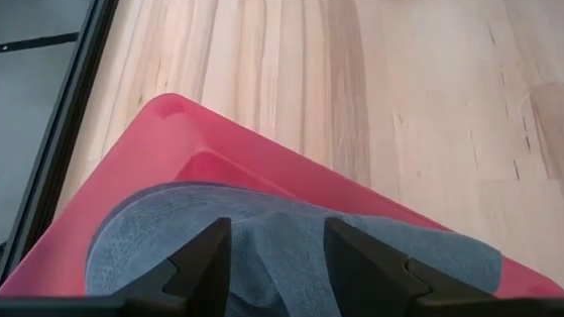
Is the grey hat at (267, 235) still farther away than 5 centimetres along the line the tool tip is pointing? No.
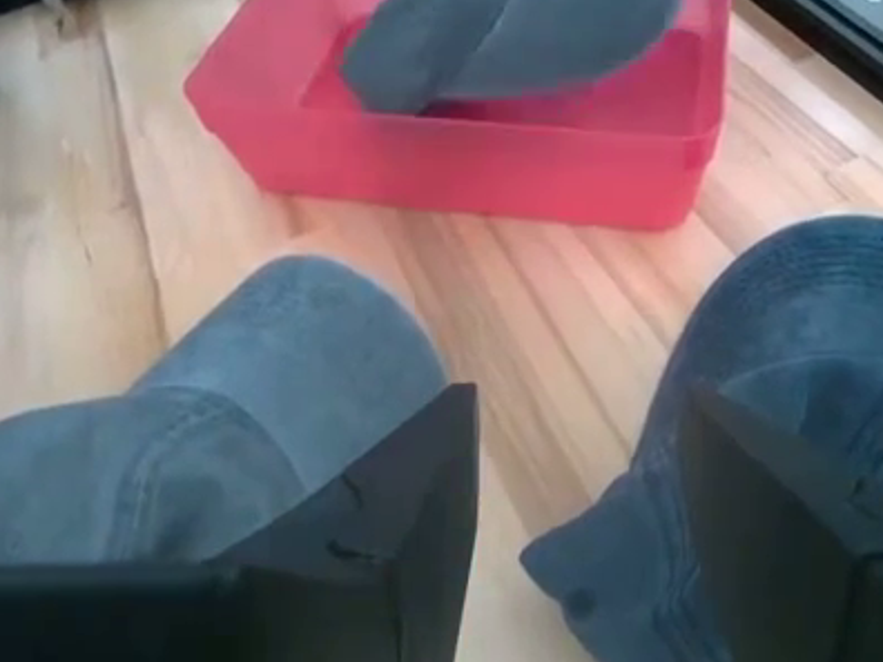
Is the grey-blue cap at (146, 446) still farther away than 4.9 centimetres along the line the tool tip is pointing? Yes.
